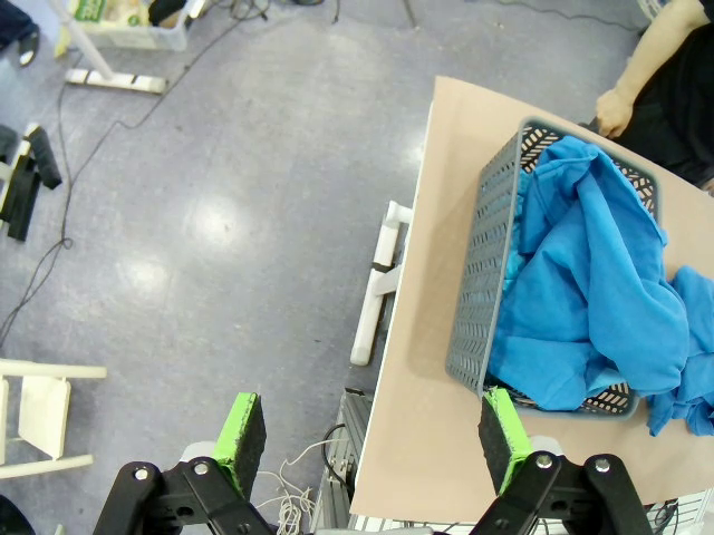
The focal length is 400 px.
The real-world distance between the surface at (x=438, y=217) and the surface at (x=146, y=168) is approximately 1.2 meters.
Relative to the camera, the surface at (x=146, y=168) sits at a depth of 1.3 meters.
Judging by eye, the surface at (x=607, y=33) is 1.6 meters from the camera.
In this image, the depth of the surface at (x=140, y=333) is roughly 1.2 meters.
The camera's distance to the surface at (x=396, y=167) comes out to 1.4 meters.
